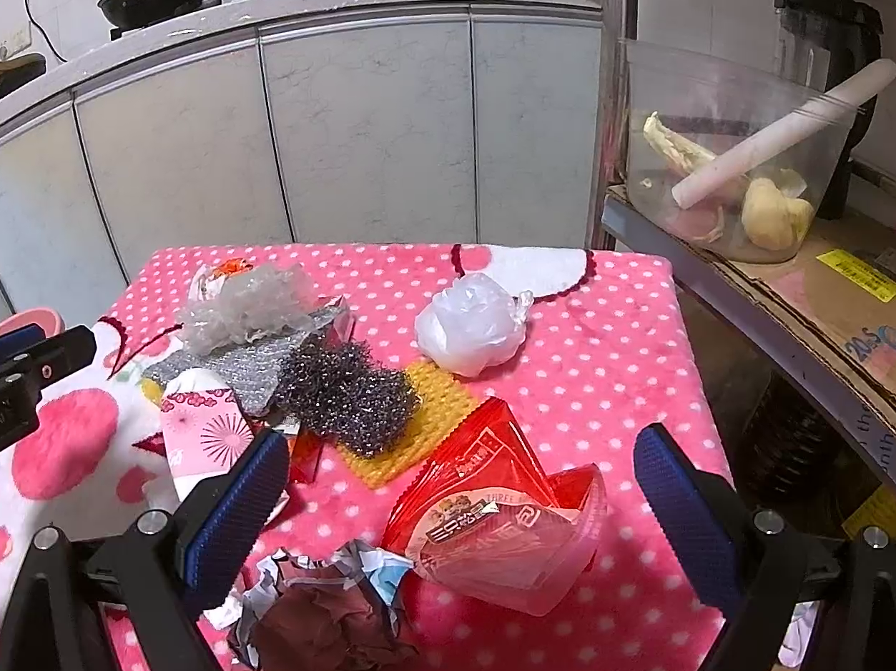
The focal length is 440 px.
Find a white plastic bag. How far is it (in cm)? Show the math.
Position in the image: (473, 326)
Endpoints: (426, 306), (521, 344)
Apparent span = sqrt((521 - 426)**2 + (344 - 306)**2) = 102 px
Physical span ~ 6.0 cm
Distance from the camera = focal length * physical span / apparent span = 440 * 6.0 / 102 = 25.9 cm
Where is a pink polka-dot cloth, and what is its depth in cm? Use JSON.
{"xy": [612, 387], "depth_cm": 25.6}
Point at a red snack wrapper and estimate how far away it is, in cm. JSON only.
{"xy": [485, 526], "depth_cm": 16.2}
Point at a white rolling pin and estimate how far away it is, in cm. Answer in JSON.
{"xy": [783, 132], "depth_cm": 27.8}
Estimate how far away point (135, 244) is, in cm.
71.4
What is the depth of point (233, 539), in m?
0.073
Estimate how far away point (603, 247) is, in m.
0.494
